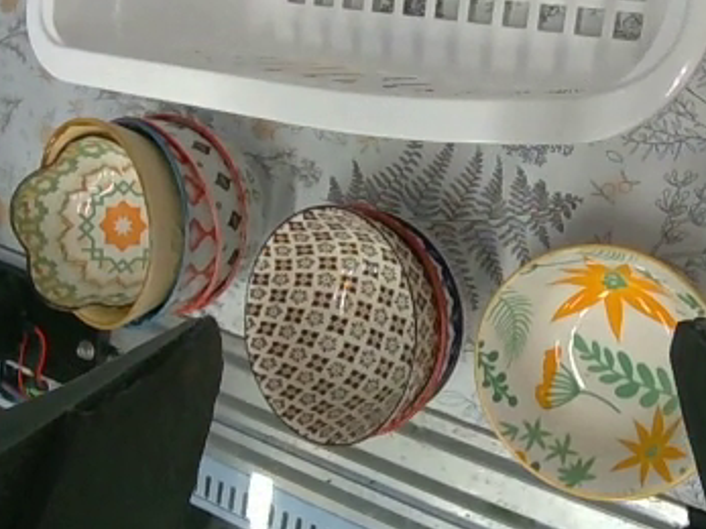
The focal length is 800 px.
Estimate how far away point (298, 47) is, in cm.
47.6
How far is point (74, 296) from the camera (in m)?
0.45
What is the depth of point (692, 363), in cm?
13.5
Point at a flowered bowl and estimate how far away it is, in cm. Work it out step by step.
Location: (574, 334)
Edges: (577, 496), (600, 246)
Size in the image = sqrt((600 - 577)^2 + (496 - 246)^2) = 251 px
True size ≈ 12.2 cm
Distance = focal length * true size / size in the image = 800 * 12.2 / 251 = 38.9 cm
